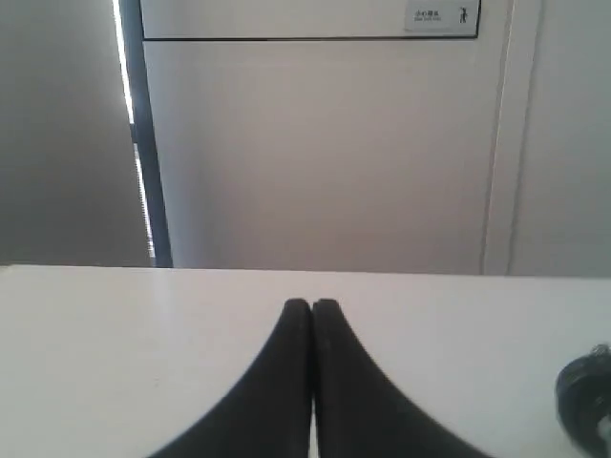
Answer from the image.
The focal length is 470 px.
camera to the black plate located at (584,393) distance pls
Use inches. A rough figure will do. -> Depth: 15in.
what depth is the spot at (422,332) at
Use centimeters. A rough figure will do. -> It's about 60cm away.
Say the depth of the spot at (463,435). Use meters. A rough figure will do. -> 0.43m or so.
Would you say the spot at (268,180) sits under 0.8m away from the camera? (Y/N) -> N
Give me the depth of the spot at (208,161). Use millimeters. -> About 1059mm.
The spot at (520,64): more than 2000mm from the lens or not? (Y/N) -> N
